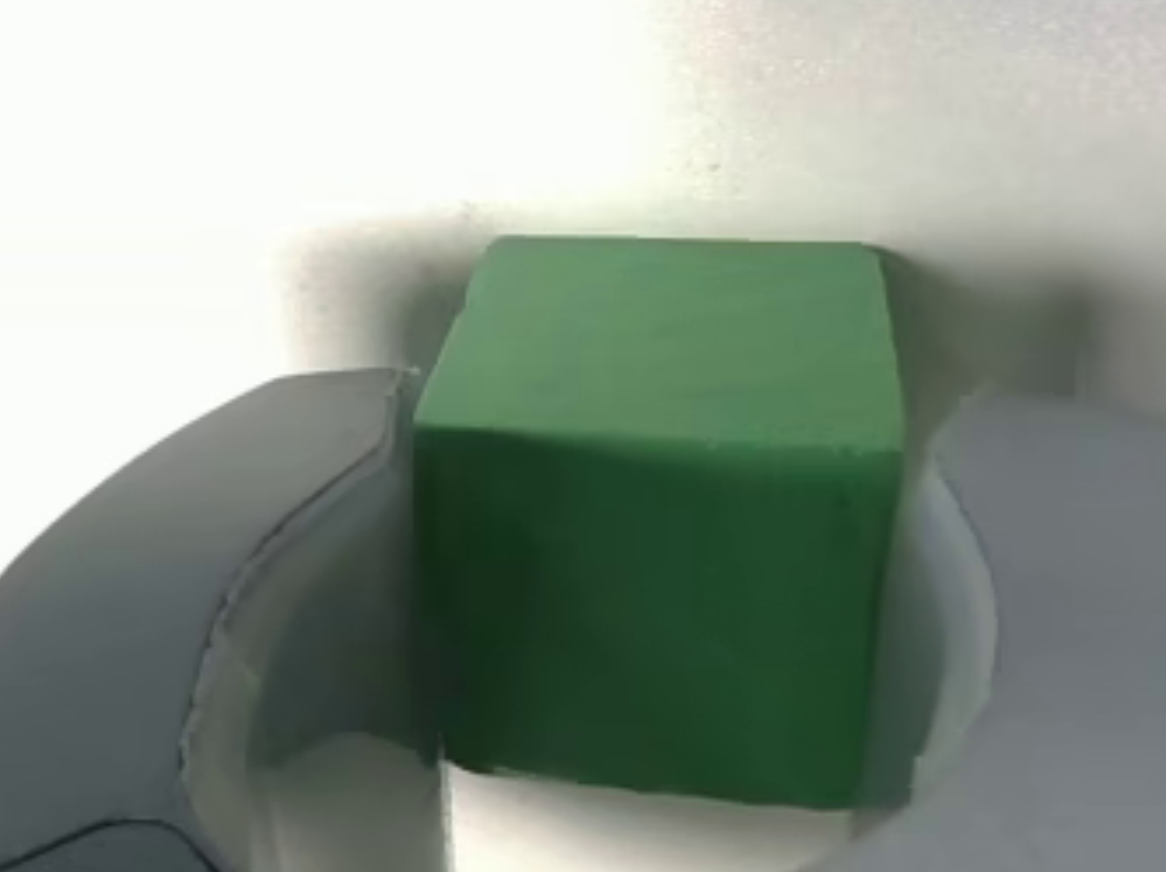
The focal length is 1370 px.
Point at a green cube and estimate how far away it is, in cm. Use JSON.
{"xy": [660, 421], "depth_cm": 10.5}
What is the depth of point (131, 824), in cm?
7.4
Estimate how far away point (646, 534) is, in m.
0.11
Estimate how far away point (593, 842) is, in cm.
18.4
